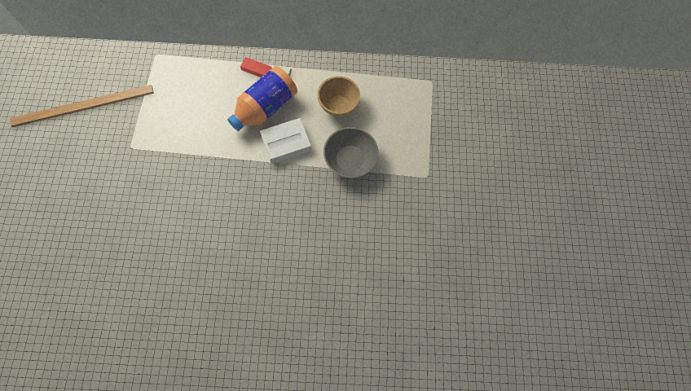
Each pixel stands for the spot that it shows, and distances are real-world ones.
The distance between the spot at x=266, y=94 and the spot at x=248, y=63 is 0.120 m.
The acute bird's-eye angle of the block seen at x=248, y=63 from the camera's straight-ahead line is 71 deg.
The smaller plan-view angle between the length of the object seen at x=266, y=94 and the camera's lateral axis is 46 deg.
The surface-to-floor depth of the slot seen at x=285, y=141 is 0.004 m.
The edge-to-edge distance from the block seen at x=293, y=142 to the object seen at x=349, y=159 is 0.028 m.
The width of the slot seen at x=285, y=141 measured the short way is 0.013 m.
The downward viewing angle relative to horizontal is 71 deg.
